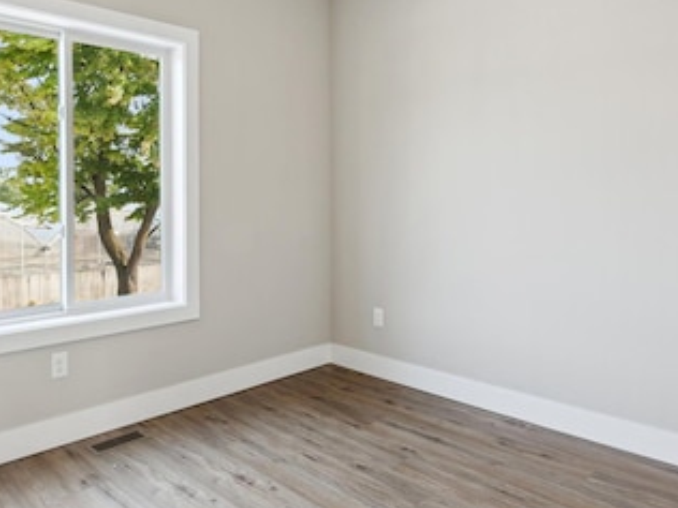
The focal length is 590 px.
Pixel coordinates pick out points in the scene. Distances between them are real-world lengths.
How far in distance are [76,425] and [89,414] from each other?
0.08m

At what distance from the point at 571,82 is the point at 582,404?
1677mm

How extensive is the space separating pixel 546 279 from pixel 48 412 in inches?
105

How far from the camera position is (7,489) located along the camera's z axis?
99.9 inches

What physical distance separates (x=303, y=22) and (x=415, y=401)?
8.68ft

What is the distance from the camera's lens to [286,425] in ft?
10.7

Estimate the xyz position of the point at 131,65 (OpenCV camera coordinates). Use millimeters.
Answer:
(-1200, -1098, 3266)

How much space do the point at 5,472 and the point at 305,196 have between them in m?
2.39

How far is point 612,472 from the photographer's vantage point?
9.17 feet

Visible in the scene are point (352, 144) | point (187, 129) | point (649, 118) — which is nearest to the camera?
point (649, 118)

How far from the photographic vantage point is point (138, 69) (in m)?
3.30

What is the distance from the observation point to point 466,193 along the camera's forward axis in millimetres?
3533

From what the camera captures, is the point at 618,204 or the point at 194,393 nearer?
the point at 618,204

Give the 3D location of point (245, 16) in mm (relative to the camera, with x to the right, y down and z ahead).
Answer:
(-604, -1538, 3633)

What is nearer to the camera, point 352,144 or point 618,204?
point 618,204

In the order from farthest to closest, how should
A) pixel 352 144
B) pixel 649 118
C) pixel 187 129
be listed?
1. pixel 352 144
2. pixel 187 129
3. pixel 649 118

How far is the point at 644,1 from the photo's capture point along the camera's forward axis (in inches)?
110

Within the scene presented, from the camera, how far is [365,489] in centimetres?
261

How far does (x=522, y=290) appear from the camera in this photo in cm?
334

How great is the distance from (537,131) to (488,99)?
365mm

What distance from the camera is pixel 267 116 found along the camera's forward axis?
3.82m

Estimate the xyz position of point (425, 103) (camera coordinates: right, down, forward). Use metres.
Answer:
(0.55, -0.97, 3.68)
